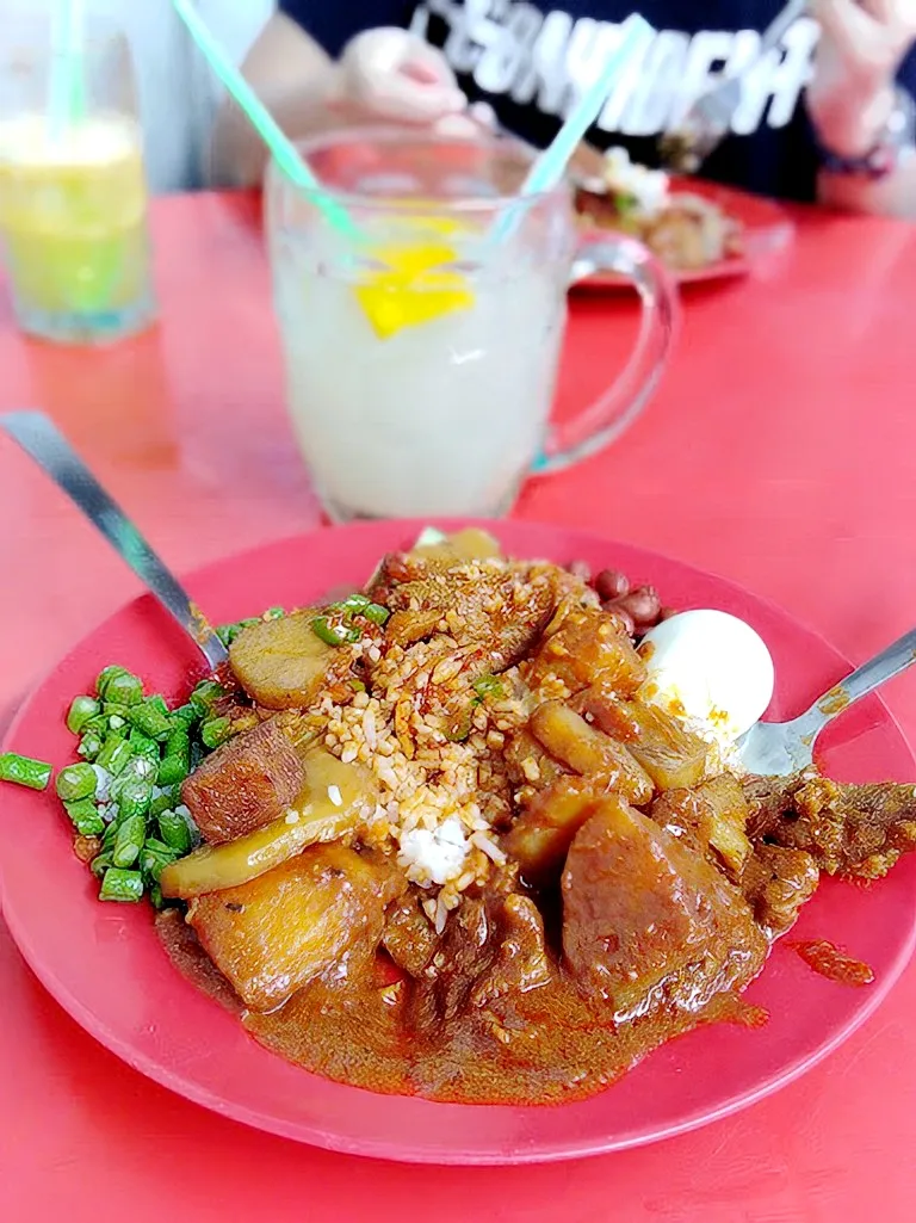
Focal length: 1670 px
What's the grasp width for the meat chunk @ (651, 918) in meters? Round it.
I'd say 0.05 m.
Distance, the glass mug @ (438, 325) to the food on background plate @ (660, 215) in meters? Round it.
Estimated: 0.27 m.
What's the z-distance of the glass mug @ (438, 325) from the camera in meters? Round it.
The camera is 0.54 m from the glass mug @ (438, 325).
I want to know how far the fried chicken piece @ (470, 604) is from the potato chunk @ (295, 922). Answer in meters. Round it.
Close to 0.11 m.
